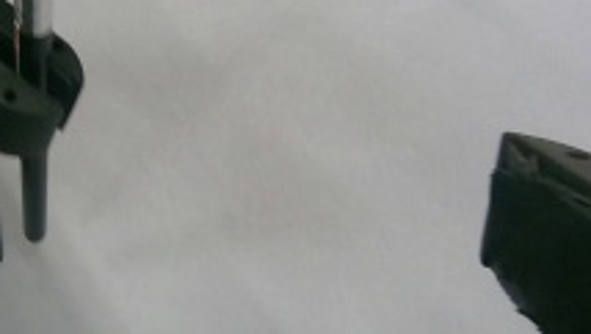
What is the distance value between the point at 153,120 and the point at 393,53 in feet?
0.346

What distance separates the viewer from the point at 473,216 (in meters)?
0.220

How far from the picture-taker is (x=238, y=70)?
10.39 inches

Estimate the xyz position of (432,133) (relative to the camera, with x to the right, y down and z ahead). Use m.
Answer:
(0.050, -0.013, 0.239)

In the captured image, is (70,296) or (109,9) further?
(109,9)

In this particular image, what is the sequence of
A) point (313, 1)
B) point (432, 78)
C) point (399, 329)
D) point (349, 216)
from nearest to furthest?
point (399, 329) < point (349, 216) < point (432, 78) < point (313, 1)

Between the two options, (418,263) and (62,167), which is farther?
(62,167)

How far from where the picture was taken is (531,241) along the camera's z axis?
0.092 m

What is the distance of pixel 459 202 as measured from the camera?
223 mm

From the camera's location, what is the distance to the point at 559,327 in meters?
0.089

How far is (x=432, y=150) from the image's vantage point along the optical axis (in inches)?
9.25

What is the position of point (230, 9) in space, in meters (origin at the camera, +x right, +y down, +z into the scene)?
(-0.031, -0.076, 0.285)

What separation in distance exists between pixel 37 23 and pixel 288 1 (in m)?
0.173

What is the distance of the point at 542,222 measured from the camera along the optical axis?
0.293ft

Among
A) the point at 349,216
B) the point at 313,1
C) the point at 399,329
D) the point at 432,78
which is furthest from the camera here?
the point at 313,1

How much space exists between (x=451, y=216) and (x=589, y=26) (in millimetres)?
105

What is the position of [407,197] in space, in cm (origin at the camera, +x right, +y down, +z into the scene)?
(3.8, 1.0, 22.5)

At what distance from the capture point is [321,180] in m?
0.231

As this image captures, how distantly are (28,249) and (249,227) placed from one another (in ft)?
0.286

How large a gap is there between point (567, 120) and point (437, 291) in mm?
84

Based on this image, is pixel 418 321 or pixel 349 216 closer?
pixel 418 321

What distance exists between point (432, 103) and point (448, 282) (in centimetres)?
7.4

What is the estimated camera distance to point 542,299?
9.1cm
